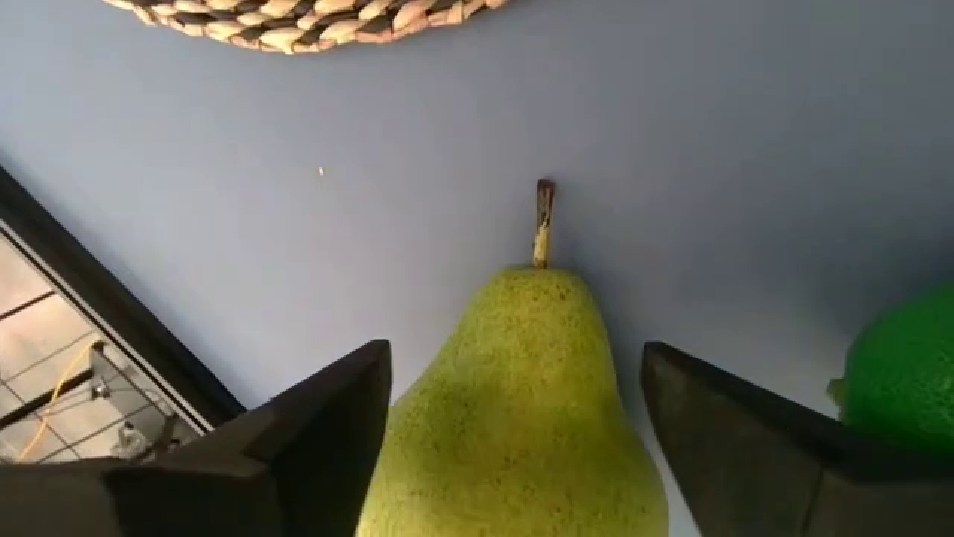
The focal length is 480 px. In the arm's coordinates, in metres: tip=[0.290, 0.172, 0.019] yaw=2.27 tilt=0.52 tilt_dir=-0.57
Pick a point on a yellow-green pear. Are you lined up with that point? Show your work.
Yellow-green pear: pixel (520, 403)
Where the gripper would land: (525, 357)
Offset right in the picture ≈ 0.007 m
Offset up in the picture ≈ 0.003 m
Picture right, in the arm's axes = (cos(yaw), sin(yaw)) = (cos(2.27), sin(2.27)) = (-0.644, 0.765)
Picture up, in the arm's axes = (-sin(yaw), cos(yaw)) = (-0.765, -0.644)
Move = offset right · picture right + offset up · picture up = 0.007 · (-0.644, 0.765) + 0.003 · (-0.765, -0.644) = (-0.007, 0.003) m
New position = tip + move = (0.290, 0.172) + (-0.007, 0.003) = (0.283, 0.175) m
Length of the move = √((-0.007)² + 0.003²) = 0.008 m
Lined up (within 0.02 m)? 0.008 < 0.02, so yes
